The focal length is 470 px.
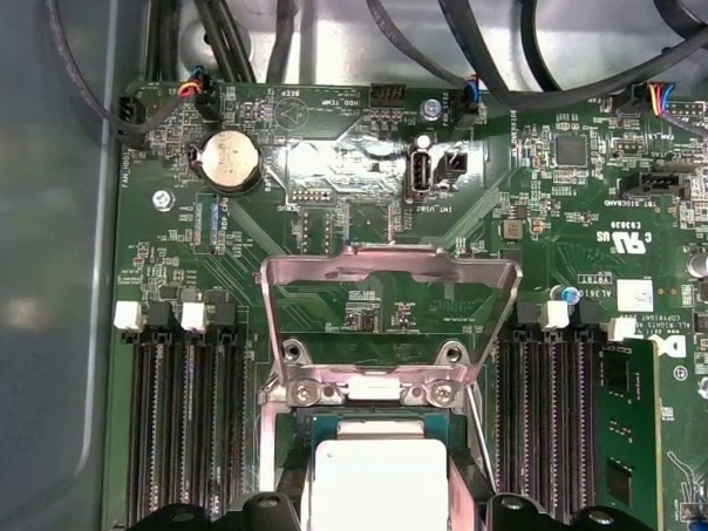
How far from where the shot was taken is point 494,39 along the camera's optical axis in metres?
0.19

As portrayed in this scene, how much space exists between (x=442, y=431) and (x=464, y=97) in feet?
0.37

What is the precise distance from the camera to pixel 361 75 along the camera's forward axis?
18.7 cm

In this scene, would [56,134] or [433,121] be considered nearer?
[56,134]

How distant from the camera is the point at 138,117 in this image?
16.2cm

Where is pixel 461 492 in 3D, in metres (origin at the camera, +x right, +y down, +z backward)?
(0.029, 0.061, -0.124)

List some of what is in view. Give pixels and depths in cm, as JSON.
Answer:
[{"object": "case wall", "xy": [353, 46], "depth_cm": 18.8}]

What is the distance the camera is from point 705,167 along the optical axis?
173 mm

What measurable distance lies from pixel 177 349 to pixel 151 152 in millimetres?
71

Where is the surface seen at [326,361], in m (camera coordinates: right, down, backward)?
(-0.010, 0.033, -0.161)

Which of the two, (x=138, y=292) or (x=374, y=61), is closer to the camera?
(x=138, y=292)

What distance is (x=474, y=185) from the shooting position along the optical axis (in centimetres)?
17.0

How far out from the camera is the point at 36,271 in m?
0.13

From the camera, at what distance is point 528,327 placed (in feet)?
0.50

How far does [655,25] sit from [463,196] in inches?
4.56

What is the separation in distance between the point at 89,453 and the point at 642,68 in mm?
230

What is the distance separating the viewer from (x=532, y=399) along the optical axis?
0.523 feet

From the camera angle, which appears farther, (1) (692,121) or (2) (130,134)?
(1) (692,121)
